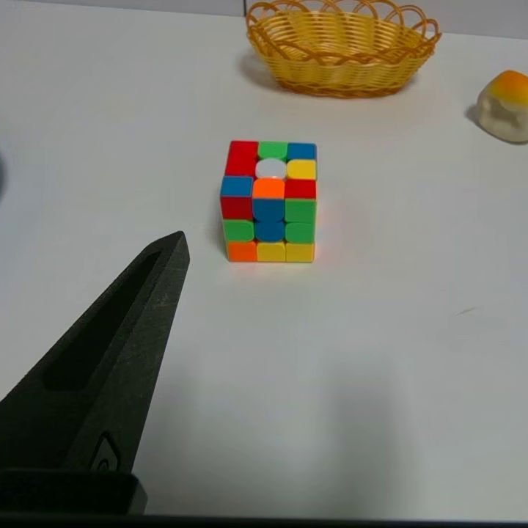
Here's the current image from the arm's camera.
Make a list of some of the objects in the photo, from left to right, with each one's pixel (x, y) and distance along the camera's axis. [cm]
1. colorful rubik's cube: [268, 191]; 27.6 cm
2. yellow wicker basket: [339, 48]; 48.7 cm

